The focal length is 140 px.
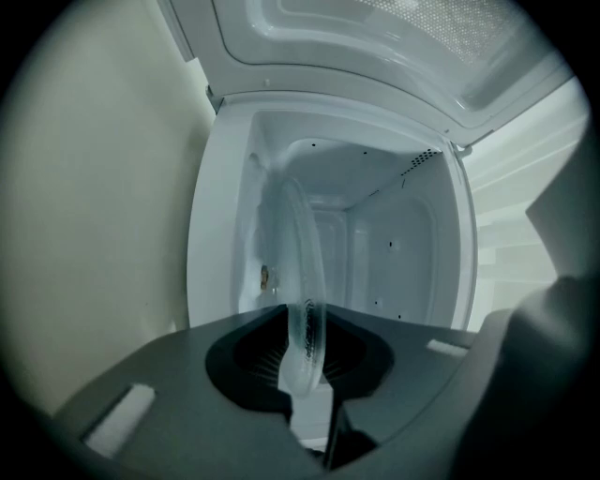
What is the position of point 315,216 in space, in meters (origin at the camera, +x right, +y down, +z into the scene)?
(0.045, -0.052, 0.336)

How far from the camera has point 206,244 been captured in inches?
2.80

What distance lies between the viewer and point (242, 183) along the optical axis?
3.06 inches

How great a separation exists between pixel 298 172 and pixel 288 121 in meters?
0.11

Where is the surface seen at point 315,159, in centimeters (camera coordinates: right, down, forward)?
(2.4, -10.0, 16.9)

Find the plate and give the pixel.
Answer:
[297,245]

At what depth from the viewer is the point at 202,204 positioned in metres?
0.07

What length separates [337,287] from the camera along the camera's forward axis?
32.3cm

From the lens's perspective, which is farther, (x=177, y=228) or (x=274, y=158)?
(x=274, y=158)

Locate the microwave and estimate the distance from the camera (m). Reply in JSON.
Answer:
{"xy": [394, 252], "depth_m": 0.192}

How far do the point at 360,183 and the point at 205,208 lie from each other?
0.21m

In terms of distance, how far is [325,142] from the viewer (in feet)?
0.44

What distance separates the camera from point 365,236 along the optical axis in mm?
272

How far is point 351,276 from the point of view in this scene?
0.31 meters

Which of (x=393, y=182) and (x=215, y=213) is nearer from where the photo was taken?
(x=215, y=213)

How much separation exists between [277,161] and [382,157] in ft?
0.40

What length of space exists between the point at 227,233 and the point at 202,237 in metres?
0.01

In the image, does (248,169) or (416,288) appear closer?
(248,169)

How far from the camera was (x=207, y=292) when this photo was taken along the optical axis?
0.07m
